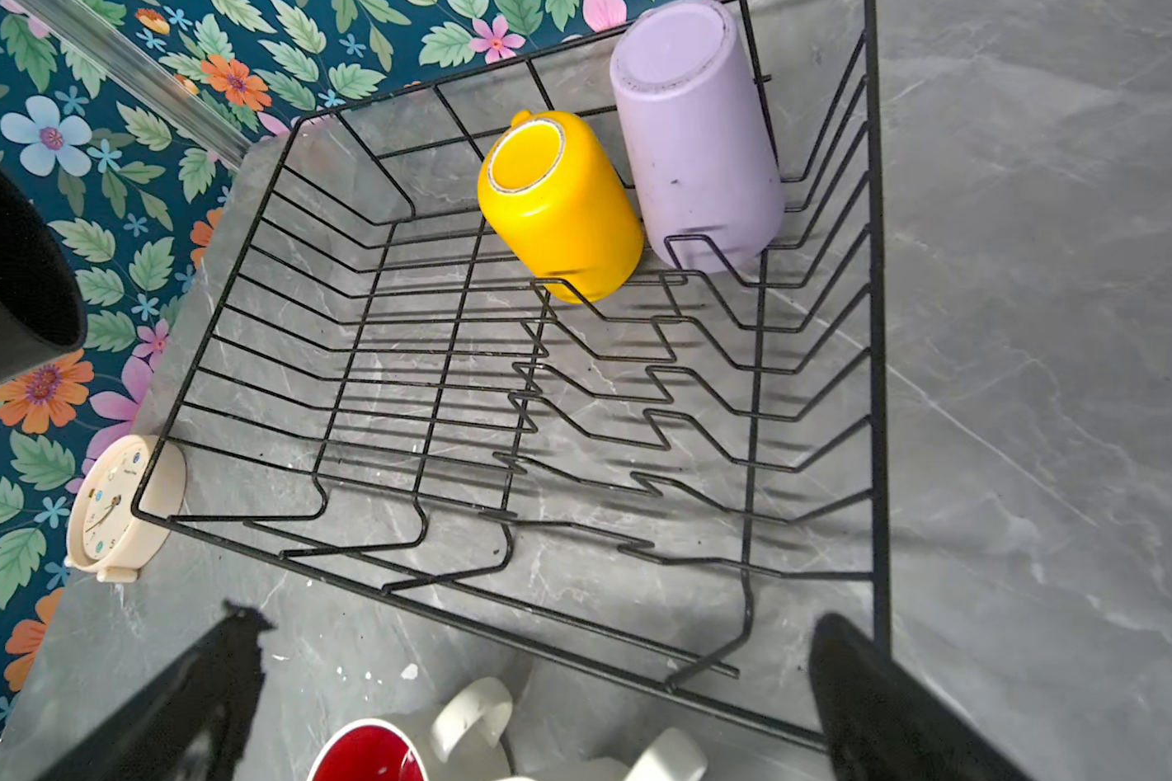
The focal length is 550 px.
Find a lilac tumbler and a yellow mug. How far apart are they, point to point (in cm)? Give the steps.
Lilac tumbler: pixel (702, 158), depth: about 27.9 cm
Yellow mug: pixel (553, 199), depth: about 30.9 cm
Gap across the image: about 7.4 cm
Depth gap = 30.9 - 27.9 = 3.0 cm
Total distance = sqrt(gap across the image^2 + depth gap^2) = sqrt(7.4^2 + 3.0^2) = 8.0 cm
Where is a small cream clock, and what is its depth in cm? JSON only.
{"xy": [114, 543], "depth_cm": 53.0}
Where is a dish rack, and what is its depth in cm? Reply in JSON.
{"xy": [598, 481], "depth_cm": 33.8}
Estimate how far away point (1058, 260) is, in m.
0.289
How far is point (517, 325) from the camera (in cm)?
44.2
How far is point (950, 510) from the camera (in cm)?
27.0
